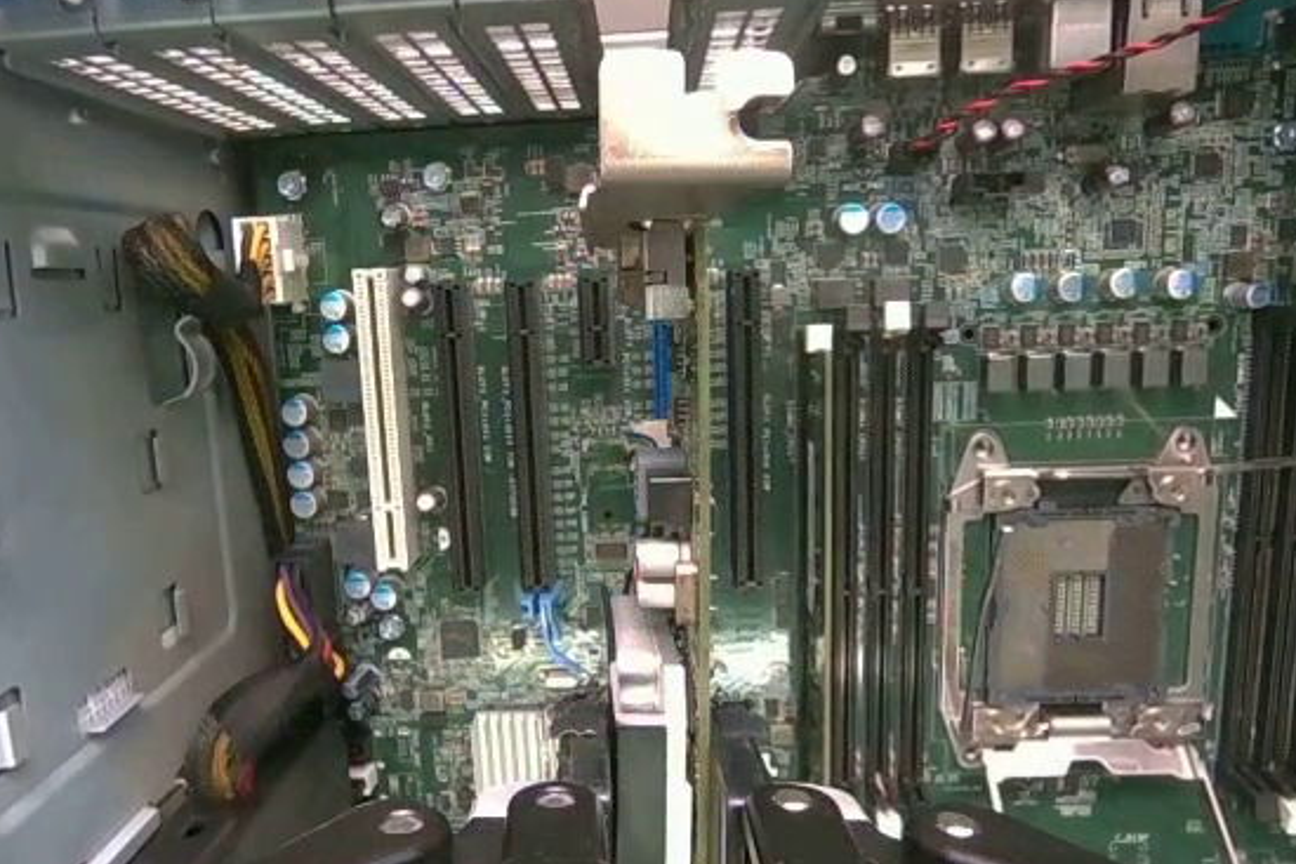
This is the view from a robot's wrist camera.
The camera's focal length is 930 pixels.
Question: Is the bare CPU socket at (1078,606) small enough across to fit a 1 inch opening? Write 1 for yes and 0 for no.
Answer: 0

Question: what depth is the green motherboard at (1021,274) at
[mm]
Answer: ~249 millimeters

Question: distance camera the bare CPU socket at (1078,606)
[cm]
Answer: ~26.7 centimeters

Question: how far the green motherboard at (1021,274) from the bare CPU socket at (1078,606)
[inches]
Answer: ~3.8 inches

